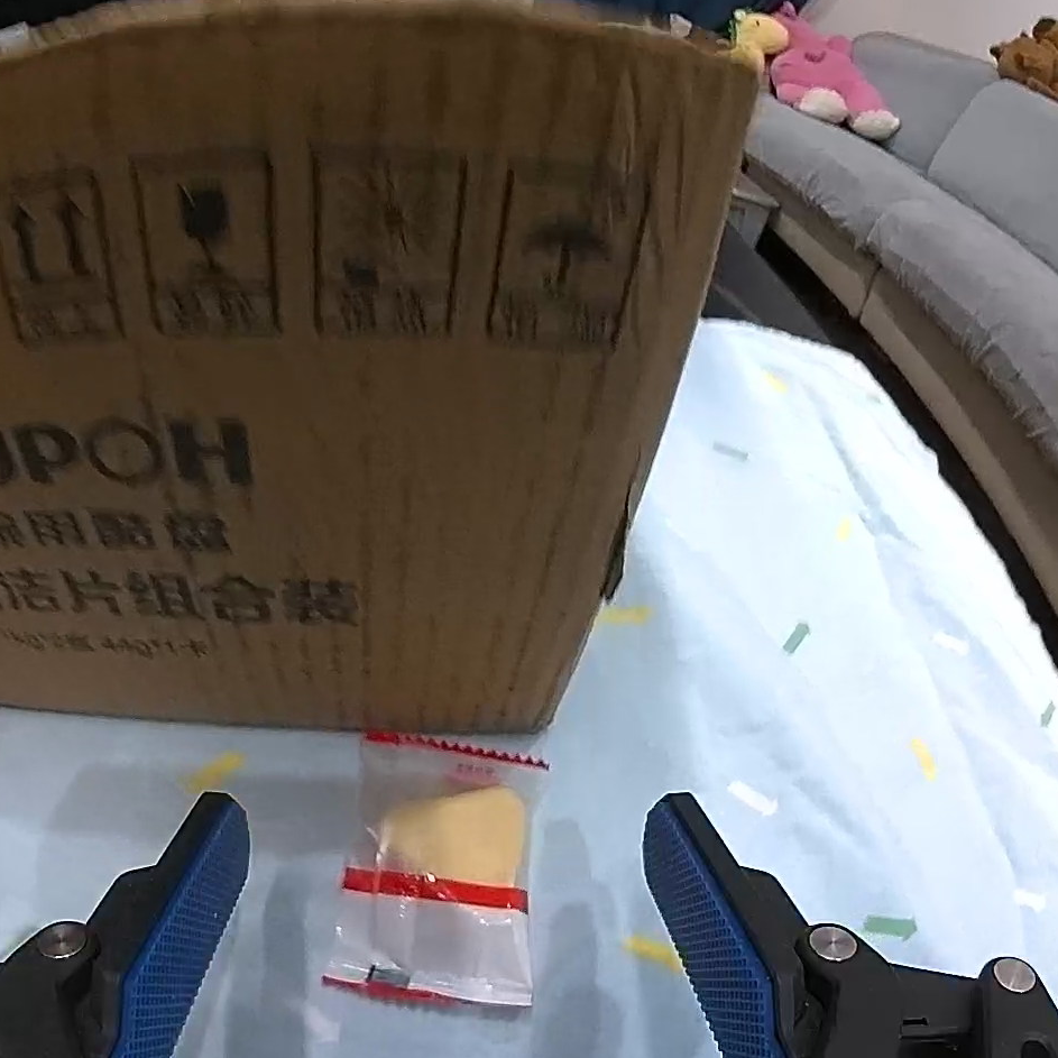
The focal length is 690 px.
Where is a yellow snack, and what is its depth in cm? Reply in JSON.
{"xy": [458, 836], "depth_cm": 14.4}
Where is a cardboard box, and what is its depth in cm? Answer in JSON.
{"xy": [240, 360], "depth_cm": 8.3}
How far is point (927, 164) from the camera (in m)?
1.27
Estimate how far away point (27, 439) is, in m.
0.09
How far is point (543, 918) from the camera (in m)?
0.14
